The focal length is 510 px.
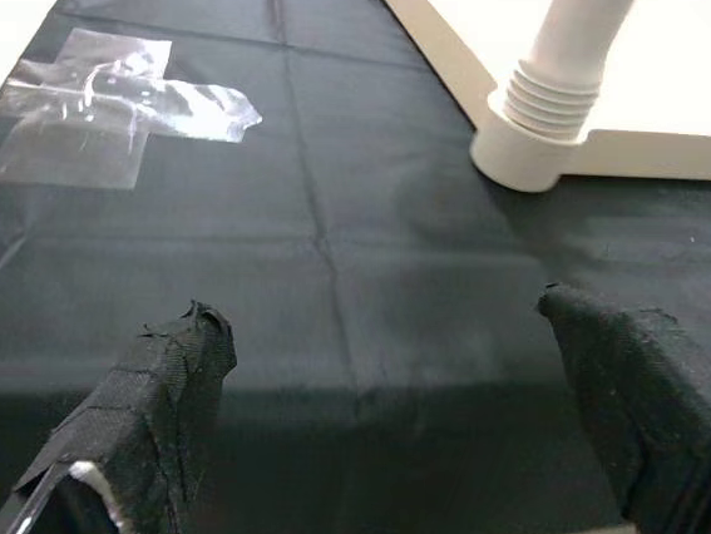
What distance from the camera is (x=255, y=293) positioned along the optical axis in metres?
0.194

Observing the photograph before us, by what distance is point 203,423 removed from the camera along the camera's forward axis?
0.085 m

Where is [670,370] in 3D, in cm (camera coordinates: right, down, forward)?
(4.3, 1.4, 6.8)

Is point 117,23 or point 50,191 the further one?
point 117,23

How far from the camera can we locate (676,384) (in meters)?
0.067

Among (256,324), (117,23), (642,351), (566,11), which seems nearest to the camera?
(642,351)

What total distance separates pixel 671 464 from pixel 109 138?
24.5cm

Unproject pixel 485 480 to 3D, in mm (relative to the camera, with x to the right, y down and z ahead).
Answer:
(53, 87, 206)

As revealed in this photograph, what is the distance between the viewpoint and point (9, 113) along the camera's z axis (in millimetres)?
231

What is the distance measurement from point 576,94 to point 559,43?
0.088 feet

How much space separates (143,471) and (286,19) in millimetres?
377

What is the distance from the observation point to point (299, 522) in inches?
7.67

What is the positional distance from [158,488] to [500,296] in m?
0.173

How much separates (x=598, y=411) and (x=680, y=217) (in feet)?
0.900

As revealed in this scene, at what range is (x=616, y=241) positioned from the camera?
0.882 feet

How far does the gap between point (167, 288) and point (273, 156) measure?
0.100m

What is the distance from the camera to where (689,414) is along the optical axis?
6.4 centimetres

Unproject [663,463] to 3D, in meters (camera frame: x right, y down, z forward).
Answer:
(0.042, 0.026, 0.068)

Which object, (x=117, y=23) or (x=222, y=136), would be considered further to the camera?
(x=117, y=23)

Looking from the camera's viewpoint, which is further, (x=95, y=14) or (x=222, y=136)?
(x=95, y=14)

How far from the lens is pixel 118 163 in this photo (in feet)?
0.742

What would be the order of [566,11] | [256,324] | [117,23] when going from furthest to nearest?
[117,23]
[566,11]
[256,324]

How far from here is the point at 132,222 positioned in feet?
0.669
